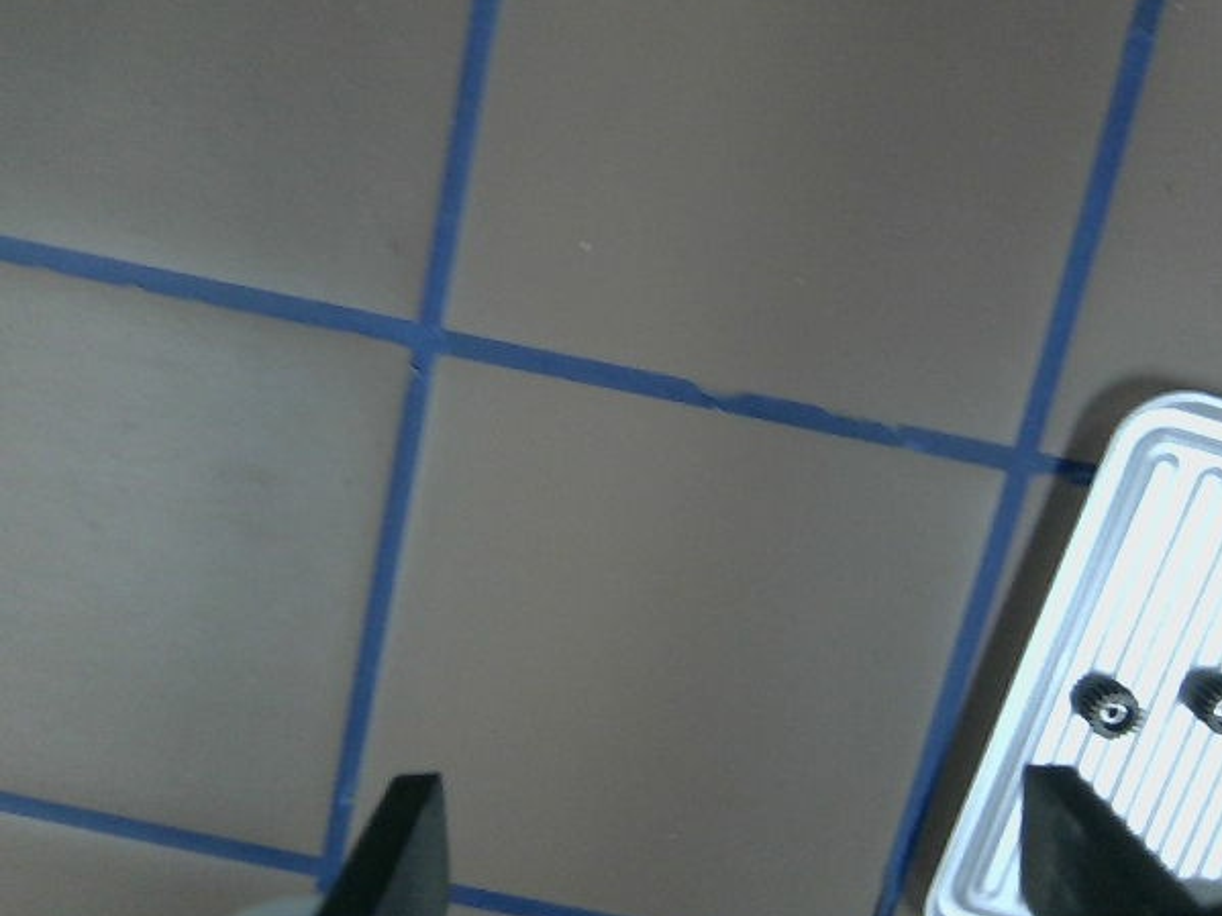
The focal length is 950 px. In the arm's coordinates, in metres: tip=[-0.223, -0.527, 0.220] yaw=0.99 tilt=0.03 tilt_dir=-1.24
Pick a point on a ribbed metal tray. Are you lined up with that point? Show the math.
Ribbed metal tray: at (1180, 578)
Going straight down, the gripper lands at: (697, 519)
Gap right in the picture ~ 0.194 m
Gap up in the picture ~ -0.028 m
Picture right, in the arm's axes = (cos(yaw), sin(yaw)) = (cos(0.99), sin(0.99)) = (0.549, 0.836)
Picture up, in the arm's axes = (-sin(yaw), cos(yaw)) = (-0.836, 0.549)
Move = gap right * picture right + gap up * picture up = 0.194 * (0.549, 0.836) + (-0.028) * (-0.836, 0.549) = (0.130, 0.147) m
Goal = tip + move = (-0.223, -0.527) + (0.130, 0.147) = (-0.093, -0.380) m
Distance to move = sqrt(0.130**2 + 0.147**2) = 0.196 m
Lined up (within 0.02 m)? 0.196 >= 0.02, so no
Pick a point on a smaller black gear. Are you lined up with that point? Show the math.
Smaller black gear: at (1104, 700)
Going straight down, the gripper lands at: (697, 519)
Gap right in the picture ~ 0.163 m
Gap up in the picture ~ -0.076 m
Picture right, in the arm's axes = (cos(yaw), sin(yaw)) = (cos(0.99), sin(0.99)) = (0.549, 0.836)
Picture up, in the arm's axes = (-sin(yaw), cos(yaw)) = (-0.836, 0.549)
Move = gap right * picture right + gap up * picture up = 0.163 * (0.549, 0.836) + (-0.076) * (-0.836, 0.549) = (0.153, 0.095) m
Goal = tip + move = (-0.223, -0.527) + (0.153, 0.095) = (-0.070, -0.432) m
Distance to move = sqrt(0.153**2 + 0.095**2) = 0.180 m
Lined up (within 0.02 m)? 0.180 >= 0.02, so no
